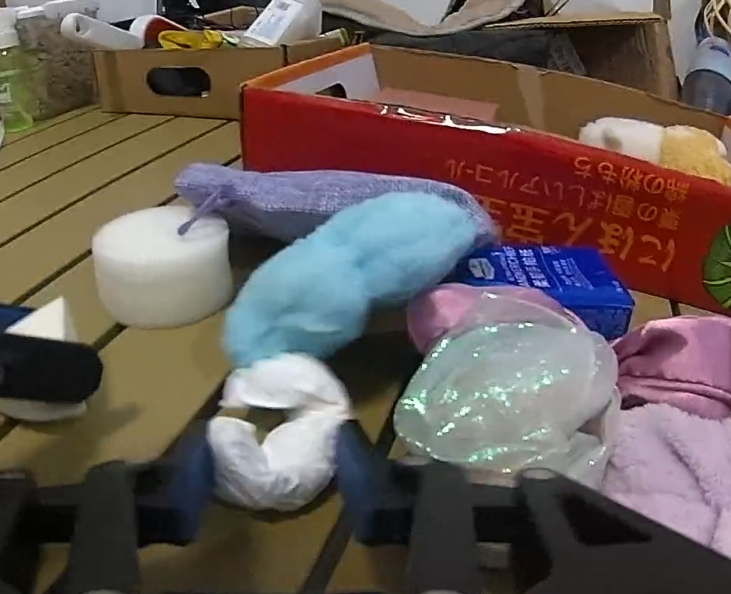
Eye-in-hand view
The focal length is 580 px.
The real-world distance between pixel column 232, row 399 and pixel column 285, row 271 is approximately 45 mm.
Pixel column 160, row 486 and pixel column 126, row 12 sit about 1303 mm from each other.
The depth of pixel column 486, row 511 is 90 mm.
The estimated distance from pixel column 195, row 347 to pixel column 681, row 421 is 173 mm.
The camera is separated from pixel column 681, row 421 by 135 mm.
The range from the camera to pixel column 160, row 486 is 95 mm.
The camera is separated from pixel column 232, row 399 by 178 mm.
